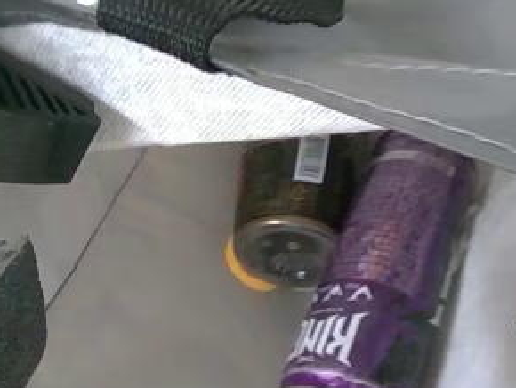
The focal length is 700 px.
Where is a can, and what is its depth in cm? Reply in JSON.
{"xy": [358, 362], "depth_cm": 28.5}
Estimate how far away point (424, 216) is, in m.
0.322
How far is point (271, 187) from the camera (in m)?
0.355
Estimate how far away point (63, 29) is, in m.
0.176
